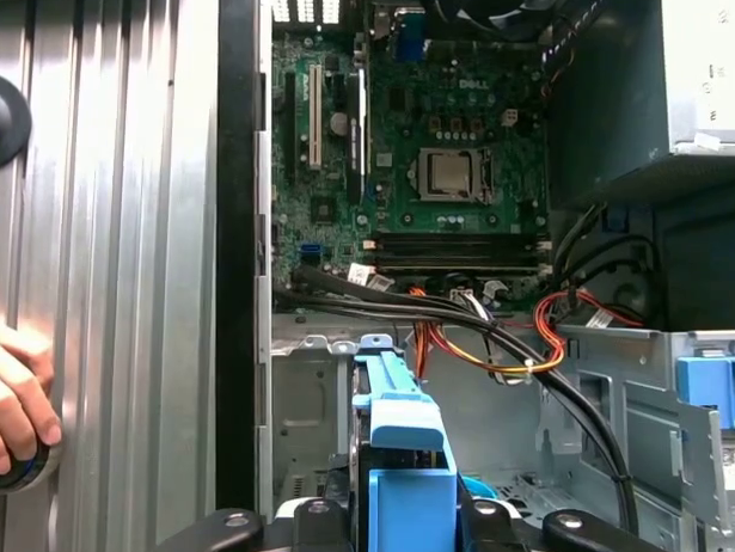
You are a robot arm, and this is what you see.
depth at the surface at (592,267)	42.5 centimeters
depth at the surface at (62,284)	39.4 centimeters
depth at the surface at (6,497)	37.4 centimeters
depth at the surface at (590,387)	34.6 centimeters
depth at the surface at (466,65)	41.9 centimeters
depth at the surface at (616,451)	28.7 centimeters
